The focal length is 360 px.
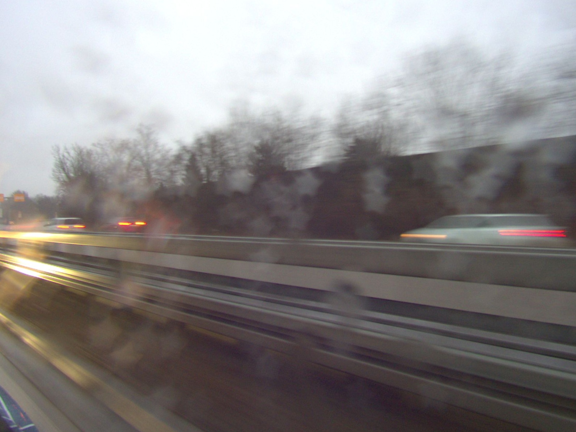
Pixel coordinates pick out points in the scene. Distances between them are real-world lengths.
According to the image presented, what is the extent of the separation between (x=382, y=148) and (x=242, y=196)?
42.4 ft

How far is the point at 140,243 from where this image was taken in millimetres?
4507

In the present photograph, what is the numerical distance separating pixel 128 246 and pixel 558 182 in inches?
855

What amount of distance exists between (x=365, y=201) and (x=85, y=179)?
54072 mm

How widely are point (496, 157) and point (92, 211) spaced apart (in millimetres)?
53877

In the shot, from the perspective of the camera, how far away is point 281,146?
84.0 ft

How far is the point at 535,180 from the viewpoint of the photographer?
19.9 m

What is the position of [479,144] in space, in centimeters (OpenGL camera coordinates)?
(940, 342, -1788)

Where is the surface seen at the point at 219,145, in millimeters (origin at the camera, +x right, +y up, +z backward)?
(-5978, 6053, -31732)

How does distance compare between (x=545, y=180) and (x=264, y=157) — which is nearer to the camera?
(x=545, y=180)

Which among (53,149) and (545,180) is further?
(53,149)

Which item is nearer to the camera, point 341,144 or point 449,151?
point 449,151

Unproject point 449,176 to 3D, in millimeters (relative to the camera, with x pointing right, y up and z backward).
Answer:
(9791, 2345, -22113)

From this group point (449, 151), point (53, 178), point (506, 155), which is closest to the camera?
point (506, 155)

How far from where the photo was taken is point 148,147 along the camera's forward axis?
146 feet

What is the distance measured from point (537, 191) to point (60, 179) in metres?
73.0

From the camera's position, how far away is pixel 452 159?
18819mm

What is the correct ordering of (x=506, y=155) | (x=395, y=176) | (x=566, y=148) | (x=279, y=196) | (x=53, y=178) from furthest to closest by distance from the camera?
(x=53, y=178)
(x=279, y=196)
(x=395, y=176)
(x=506, y=155)
(x=566, y=148)

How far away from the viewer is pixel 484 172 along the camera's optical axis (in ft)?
68.9

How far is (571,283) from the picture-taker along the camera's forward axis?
1.76 metres

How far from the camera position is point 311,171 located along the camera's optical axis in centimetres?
2997

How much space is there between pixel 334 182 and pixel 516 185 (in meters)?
9.95

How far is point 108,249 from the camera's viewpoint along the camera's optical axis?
5.03 meters
